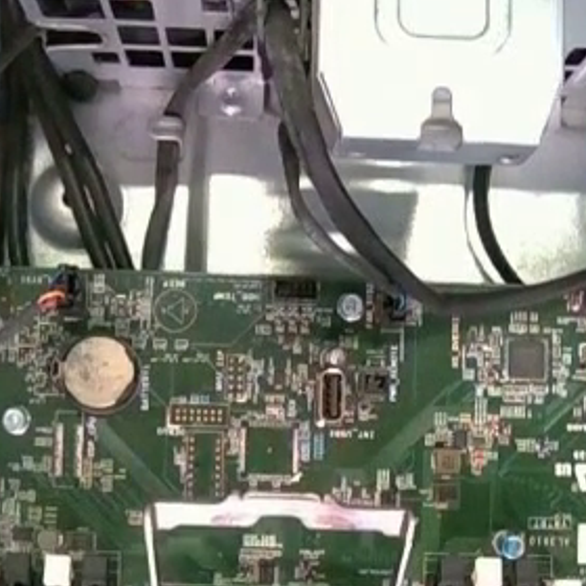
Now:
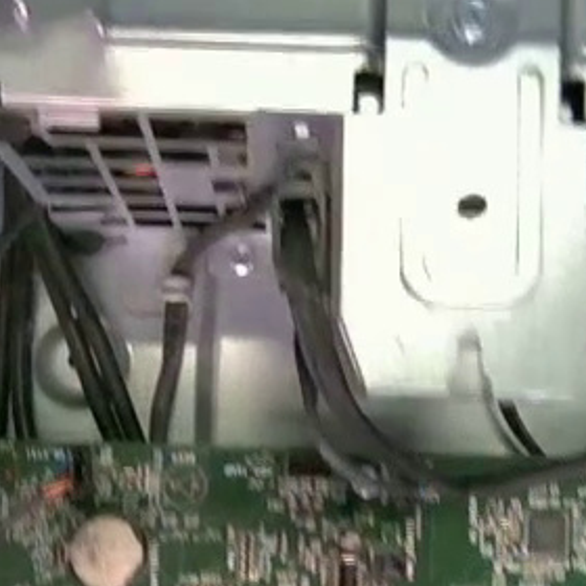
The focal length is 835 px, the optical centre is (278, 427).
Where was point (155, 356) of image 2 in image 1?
[148, 198]
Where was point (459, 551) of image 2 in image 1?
[441, 374]
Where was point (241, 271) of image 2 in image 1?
[231, 111]
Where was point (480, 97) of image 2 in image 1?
out of view
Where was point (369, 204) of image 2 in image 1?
out of view
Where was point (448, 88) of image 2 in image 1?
out of view
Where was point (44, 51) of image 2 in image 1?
out of view
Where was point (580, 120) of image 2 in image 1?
out of view
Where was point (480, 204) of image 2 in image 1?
out of view
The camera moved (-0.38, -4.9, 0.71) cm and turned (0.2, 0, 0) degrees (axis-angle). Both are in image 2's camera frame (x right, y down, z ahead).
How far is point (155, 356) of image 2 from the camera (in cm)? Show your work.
Same point in image 1: (148, 198)
Lens distortion: small
With the camera's turn undone = (148, 198) rotated by (-0.2, 0, 0) degrees = (148, 201)
Shift in y = 201 - 356 = -155 px
Pixels from centre = 201 - 427 = -226 px
Depth = (focal length * move down - pixels from centre * move ahead) / shift = (835 * (-4.9) - (-226) * 0.71) / (-155) = (-4091.5 - (-160.46)) / (-155) = -3931.04 / (-155) = 25.4 cm
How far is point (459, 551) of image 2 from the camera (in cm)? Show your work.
Same point in image 1: (441, 374)
Lens distortion: small
With the camera's turn undone = (441, 374) rotated by (-0.2, 0, 0) degrees = (441, 377)
Shift in y = 377 - 551 = -174 px
Pixels from centre = 377 - 427 = -50 px
Depth = (focal length * move down - pixels from centre * move ahead) / shift = (835 * (-4.9) - (-50) * 0.71) / (-174) = (-4091.5 - (-35.5)) / (-174) = -4056 / (-174) = 23.3 cm
